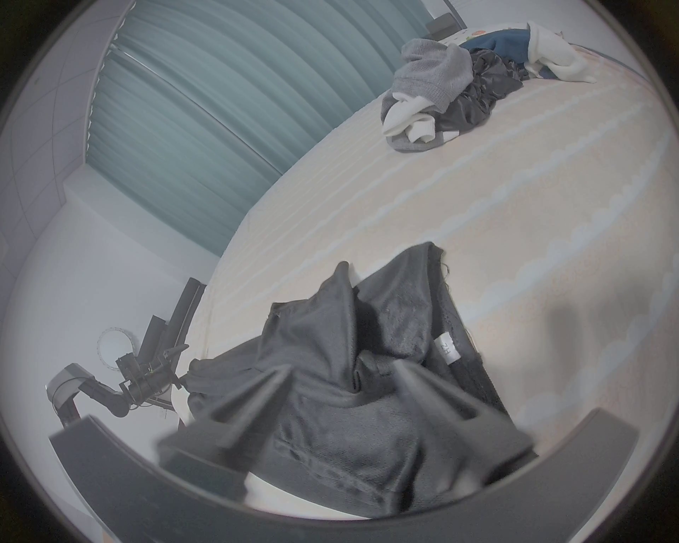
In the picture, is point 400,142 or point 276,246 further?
point 276,246

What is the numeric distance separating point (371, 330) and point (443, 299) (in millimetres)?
62

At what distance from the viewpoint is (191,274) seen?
6.539 feet

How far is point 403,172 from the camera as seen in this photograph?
0.239 meters

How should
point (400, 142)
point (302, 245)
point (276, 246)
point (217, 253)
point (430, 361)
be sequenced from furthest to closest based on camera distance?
point (217, 253)
point (276, 246)
point (302, 245)
point (400, 142)
point (430, 361)

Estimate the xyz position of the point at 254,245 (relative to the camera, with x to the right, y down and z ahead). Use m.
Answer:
(-0.293, -0.089, 0.597)

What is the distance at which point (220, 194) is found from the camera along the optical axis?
5.231 ft

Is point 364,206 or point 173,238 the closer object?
point 364,206

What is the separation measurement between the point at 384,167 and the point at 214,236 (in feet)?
8.119

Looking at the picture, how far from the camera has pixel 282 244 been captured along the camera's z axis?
0.406 meters

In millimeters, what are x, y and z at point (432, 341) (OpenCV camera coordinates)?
(62, 47, 110)

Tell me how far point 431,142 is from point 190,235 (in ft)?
9.290

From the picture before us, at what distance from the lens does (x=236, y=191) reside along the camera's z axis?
1.585m

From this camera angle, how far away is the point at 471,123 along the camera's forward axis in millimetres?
178

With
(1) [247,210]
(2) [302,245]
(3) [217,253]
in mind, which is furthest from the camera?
(3) [217,253]

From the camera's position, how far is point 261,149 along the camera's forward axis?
1.273 meters

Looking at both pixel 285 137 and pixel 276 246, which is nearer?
pixel 276 246

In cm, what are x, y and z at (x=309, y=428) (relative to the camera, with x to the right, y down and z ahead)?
(-2.6, 13.8, 12.9)

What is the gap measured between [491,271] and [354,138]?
0.579 meters

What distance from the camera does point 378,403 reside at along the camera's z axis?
0.113 m

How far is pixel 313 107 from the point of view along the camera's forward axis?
103.5 cm

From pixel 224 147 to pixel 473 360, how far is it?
1925mm

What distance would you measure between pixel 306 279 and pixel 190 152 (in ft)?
6.505
